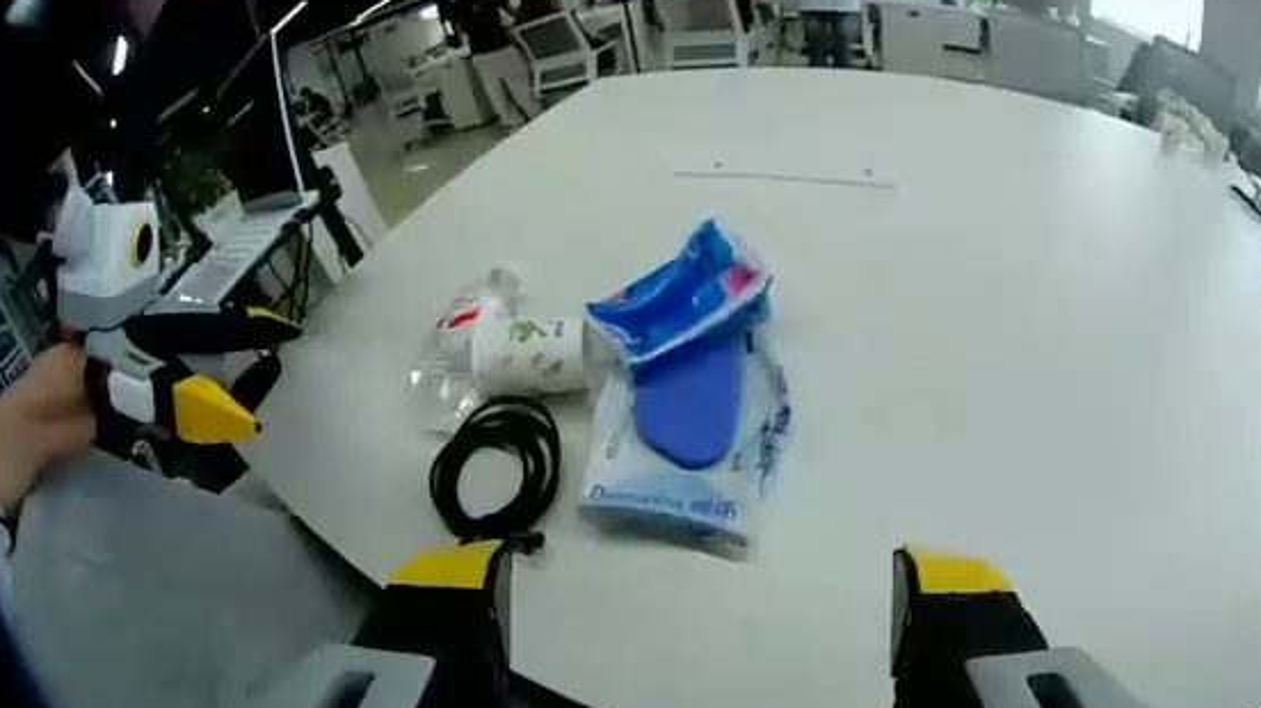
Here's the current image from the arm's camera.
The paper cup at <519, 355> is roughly 5.5cm across.
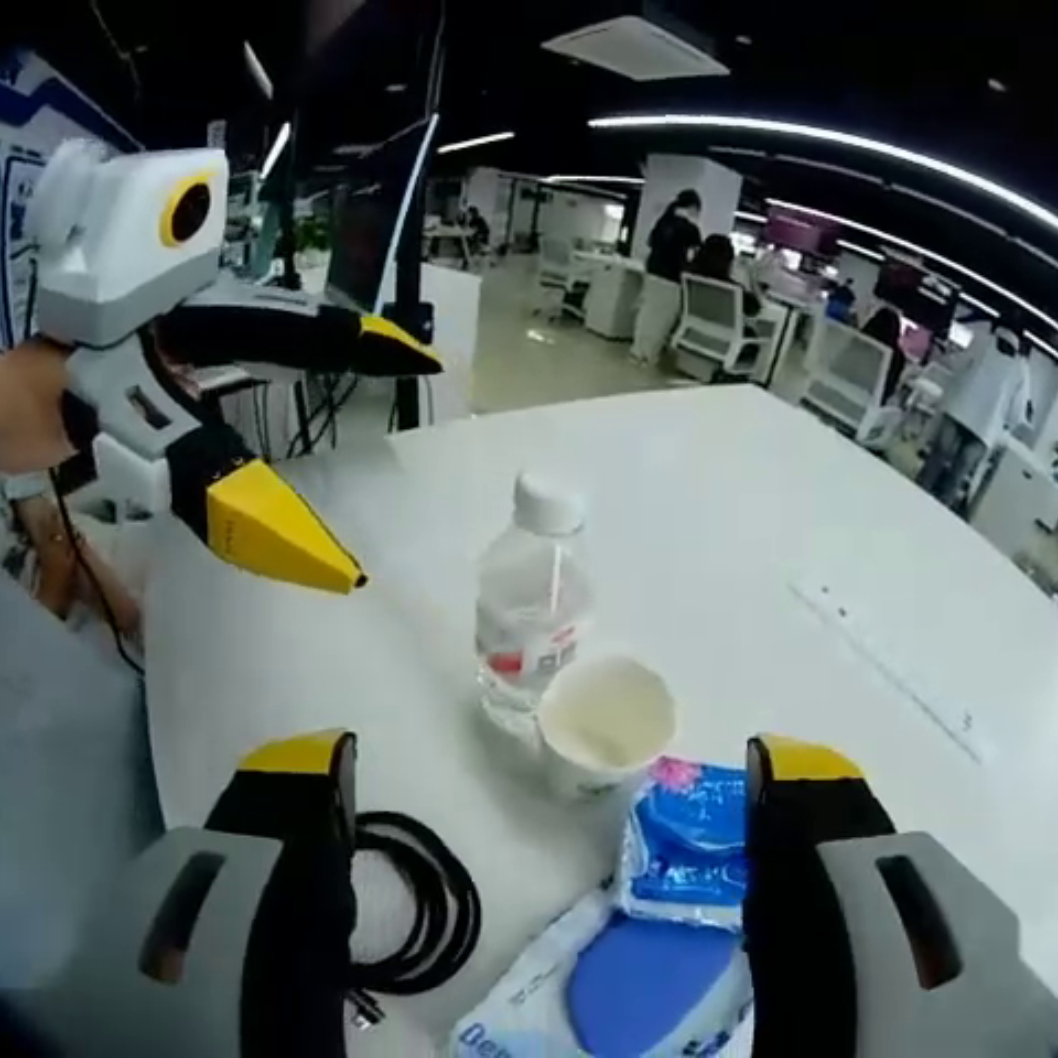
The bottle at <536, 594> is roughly 5.7cm across.
